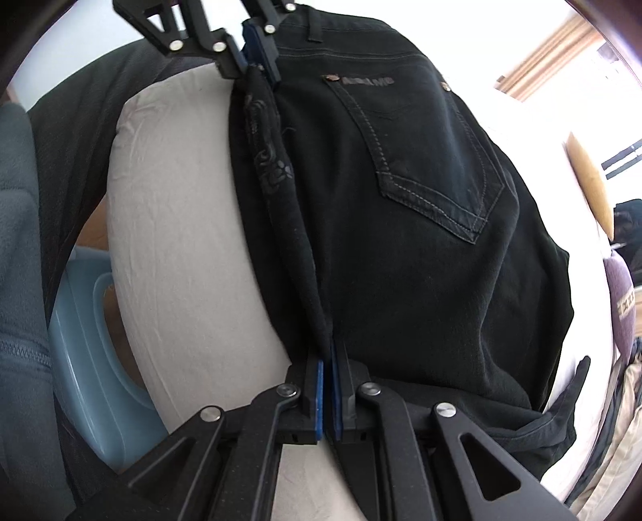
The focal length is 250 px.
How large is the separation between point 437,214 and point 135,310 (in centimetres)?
18.4

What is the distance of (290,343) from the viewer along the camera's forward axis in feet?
0.394

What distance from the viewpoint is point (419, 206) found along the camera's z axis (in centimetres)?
14.0

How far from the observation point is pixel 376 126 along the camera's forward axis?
0.475 feet

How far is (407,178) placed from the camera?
142 mm

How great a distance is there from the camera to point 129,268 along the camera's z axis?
10.4 centimetres

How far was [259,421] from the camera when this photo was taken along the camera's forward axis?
0.064m

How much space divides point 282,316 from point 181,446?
0.265 ft

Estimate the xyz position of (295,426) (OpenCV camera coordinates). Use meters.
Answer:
(-0.008, 0.048, 0.069)

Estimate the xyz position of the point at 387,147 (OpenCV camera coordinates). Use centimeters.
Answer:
(4.4, -8.6, 14.3)

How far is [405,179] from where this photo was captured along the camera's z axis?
142 millimetres

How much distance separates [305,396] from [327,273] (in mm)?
70

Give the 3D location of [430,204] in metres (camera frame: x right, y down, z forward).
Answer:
(0.069, -0.046, 0.140)

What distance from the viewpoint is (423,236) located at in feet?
0.457

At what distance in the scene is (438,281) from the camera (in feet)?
0.454
